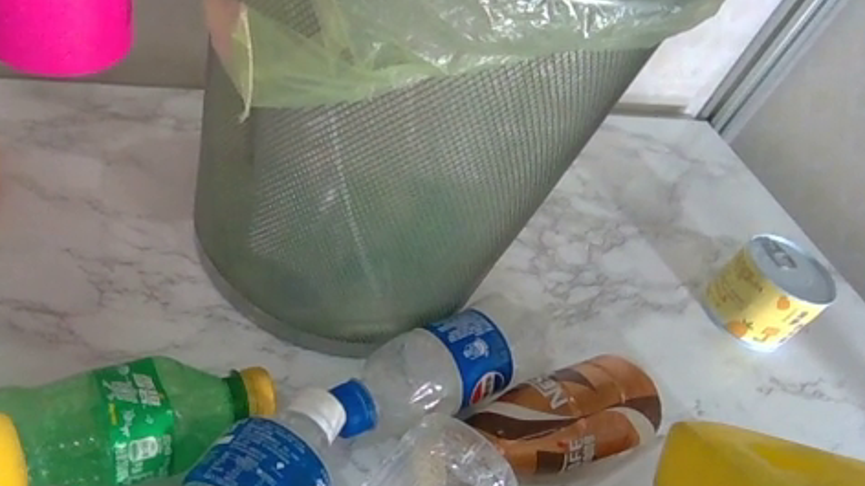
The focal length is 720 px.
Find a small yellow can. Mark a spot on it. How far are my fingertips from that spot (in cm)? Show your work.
Where the fingertips would meet: pixel (340, 455), depth: about 9.5 cm
Small yellow can: pixel (770, 292), depth: about 55.3 cm
Ahead = object depth - fingertip depth = 55.3 - 9.5 = 45.8 cm
Right of the fingertips: about 33.9 cm
Down from the fingertips: about 1.8 cm
Straight-line distance = sqrt(ahead^2 + right^2 + down^2) = sqrt(45.8^2 + 33.9^2 + 1.8^2) = 57.0 cm
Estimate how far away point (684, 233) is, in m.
0.67
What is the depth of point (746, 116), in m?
0.85
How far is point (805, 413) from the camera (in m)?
0.55
